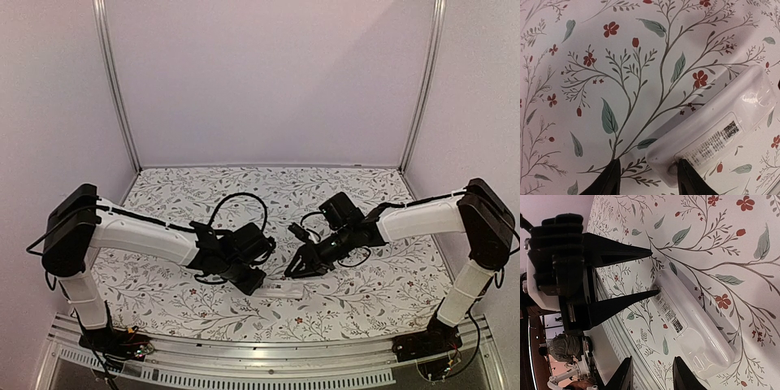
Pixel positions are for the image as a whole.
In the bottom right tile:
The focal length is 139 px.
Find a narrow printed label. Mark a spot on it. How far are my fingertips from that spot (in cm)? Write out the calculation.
Where the fingertips would meet: pixel (652, 363), depth ≈ 9.3 cm
Narrow printed label: pixel (668, 312), depth ≈ 14.6 cm
Forward = object depth - fingertip depth = 14.6 - 9.3 = 5.3 cm
Right of the fingertips ≈ 1.8 cm
Down from the fingertips ≈ -3.0 cm
Distance = √(forward² + right² + down²) = √(5.3² + 1.8² + (-3.0)²) = 6.4 cm
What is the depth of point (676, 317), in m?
0.138
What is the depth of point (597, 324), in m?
0.116
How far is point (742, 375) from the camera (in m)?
0.101
